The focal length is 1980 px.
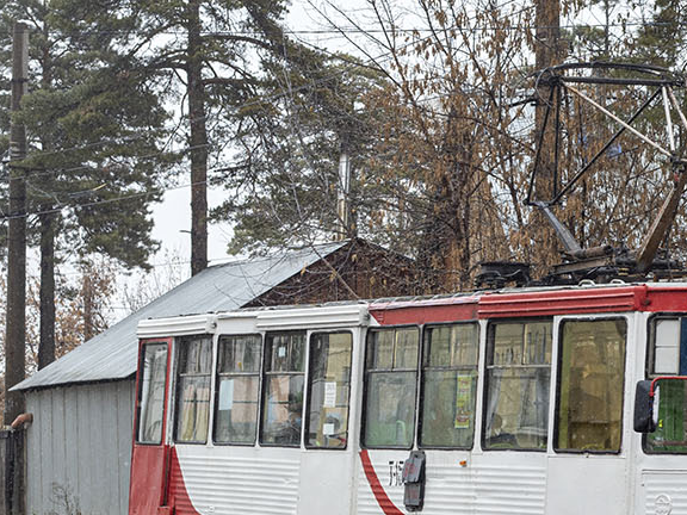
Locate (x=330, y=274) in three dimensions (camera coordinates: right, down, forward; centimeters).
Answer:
(-21, 30, 3400)

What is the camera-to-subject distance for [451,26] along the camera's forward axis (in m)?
26.4

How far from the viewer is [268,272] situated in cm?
3768

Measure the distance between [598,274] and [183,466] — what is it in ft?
21.7

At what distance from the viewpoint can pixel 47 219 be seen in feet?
215

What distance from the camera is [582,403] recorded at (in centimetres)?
1584

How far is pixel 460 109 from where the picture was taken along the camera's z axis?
26390mm

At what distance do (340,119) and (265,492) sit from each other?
365 inches

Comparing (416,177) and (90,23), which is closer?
(416,177)

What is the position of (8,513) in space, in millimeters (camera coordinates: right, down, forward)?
(-7266, 5582, 43724)

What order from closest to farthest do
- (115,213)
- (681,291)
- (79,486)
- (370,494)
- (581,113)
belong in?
(681,291) → (370,494) → (581,113) → (79,486) → (115,213)

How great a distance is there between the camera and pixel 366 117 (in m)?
27.8

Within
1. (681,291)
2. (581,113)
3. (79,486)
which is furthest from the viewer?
(79,486)

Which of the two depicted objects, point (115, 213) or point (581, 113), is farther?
point (115, 213)

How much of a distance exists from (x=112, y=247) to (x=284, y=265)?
2697cm

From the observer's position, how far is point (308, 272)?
1459 inches

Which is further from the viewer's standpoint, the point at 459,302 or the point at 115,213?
the point at 115,213

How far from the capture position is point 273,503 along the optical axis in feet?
65.5

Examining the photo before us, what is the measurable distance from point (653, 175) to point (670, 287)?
11777mm

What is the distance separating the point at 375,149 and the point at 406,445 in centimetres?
974

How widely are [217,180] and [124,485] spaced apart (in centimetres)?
1819

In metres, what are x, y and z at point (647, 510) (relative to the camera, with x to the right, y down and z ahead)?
(2.32, 1.94, 14.96)

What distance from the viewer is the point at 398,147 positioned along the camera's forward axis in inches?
1047
